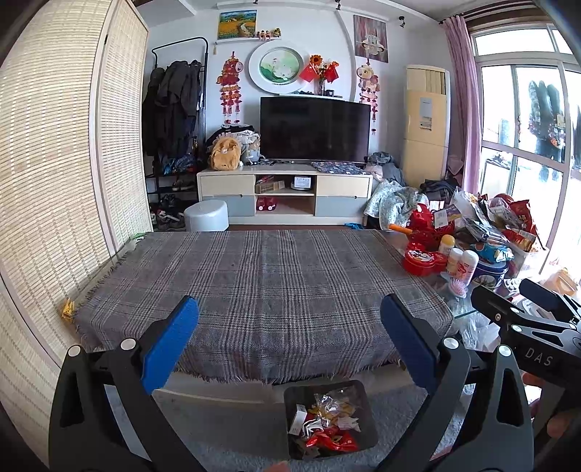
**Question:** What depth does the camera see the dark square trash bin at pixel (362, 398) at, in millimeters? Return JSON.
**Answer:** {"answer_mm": 406}

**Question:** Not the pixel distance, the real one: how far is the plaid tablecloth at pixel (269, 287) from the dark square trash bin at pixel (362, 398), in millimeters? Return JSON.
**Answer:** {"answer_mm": 366}

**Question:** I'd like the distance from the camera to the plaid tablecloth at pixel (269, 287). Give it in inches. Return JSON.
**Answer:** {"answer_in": 21.3}

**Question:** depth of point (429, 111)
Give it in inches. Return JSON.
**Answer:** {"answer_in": 61.4}

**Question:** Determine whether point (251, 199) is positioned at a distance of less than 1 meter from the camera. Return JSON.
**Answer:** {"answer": false}

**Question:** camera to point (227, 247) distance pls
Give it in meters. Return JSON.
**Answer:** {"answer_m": 0.714}

